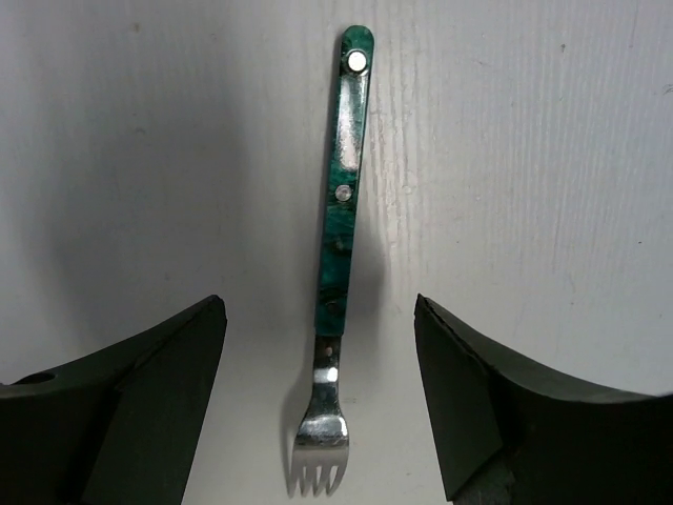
Which is farther away in this picture, pixel (395, 398) or the table at (547, 158)?
pixel (395, 398)
Which is farther away in this picture, pixel (519, 116) or pixel (576, 324)?
pixel (576, 324)
Which is farther away in this picture, pixel (357, 276) or pixel (649, 337)?
pixel (649, 337)
Which is farther away in this picture, the green-handled fork at (342, 210) or pixel (370, 380)?
pixel (370, 380)
Could you estimate how far pixel (410, 246) is from the camera?
7 inches
From pixel (649, 337), how far is the green-handled fork at (342, 210)?
7 inches
Give the 3D distance separating the table at (547, 158) and pixel (357, 276).
4 inches
